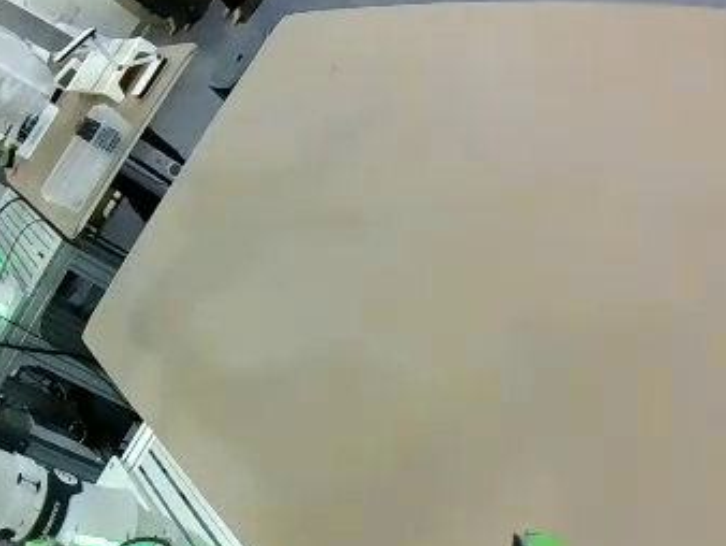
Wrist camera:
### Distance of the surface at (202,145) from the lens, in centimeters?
The surface at (202,145) sits about 115.1 cm away.

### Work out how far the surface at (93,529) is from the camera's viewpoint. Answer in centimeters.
Somewhere near 96.0 cm.

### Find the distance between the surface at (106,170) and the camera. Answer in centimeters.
It's 185.6 cm away.

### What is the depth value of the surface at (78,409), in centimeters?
About 244.9 cm from the camera.

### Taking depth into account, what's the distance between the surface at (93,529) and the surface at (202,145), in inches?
Roughly 23.1 in in a straight line.

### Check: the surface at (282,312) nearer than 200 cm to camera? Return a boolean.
true

